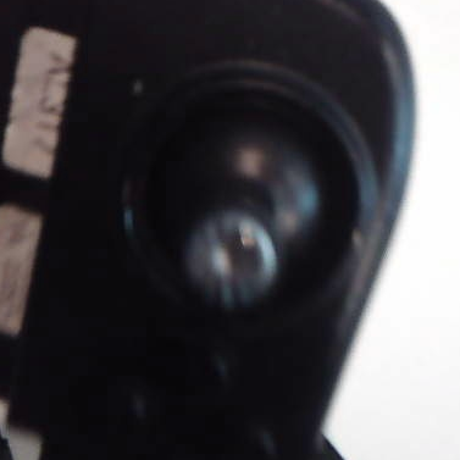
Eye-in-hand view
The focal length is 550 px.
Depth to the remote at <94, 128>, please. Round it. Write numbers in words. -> Seven centimetres
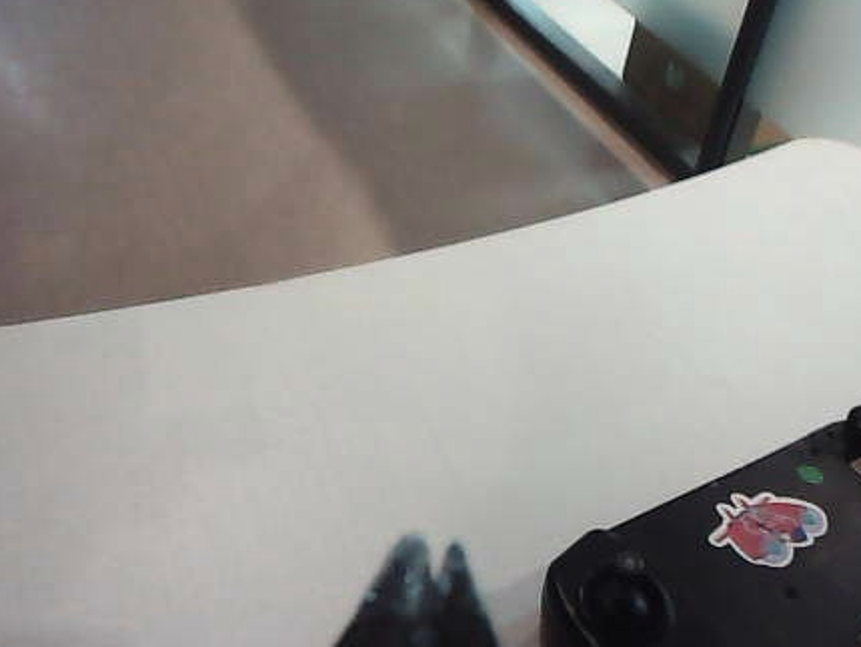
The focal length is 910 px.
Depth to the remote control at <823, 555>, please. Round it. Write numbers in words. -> Thirty-four centimetres
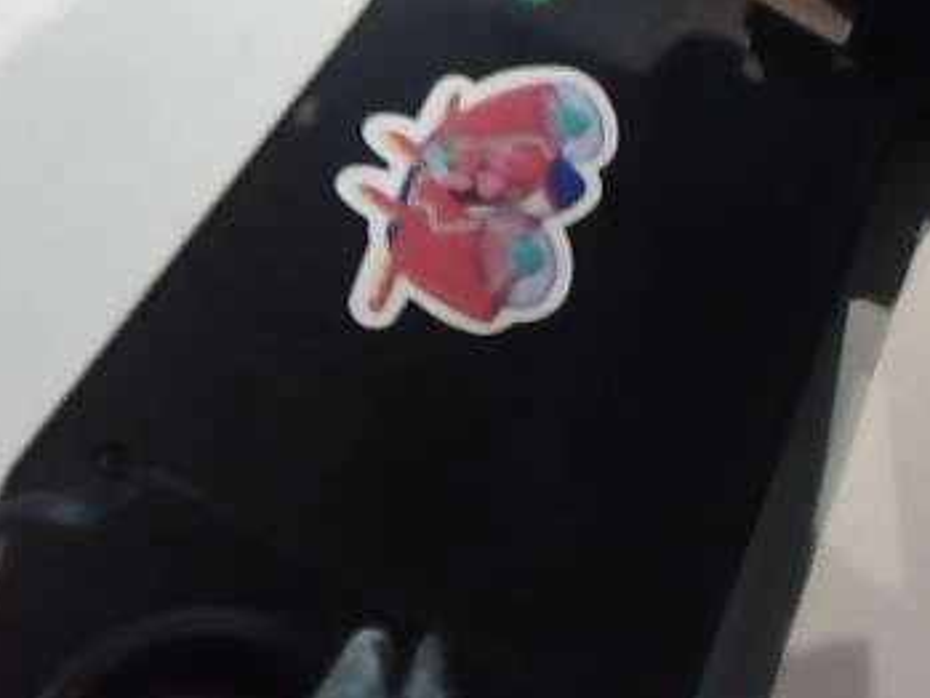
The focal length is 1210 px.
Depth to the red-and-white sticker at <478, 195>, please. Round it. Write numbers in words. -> Sixteen centimetres
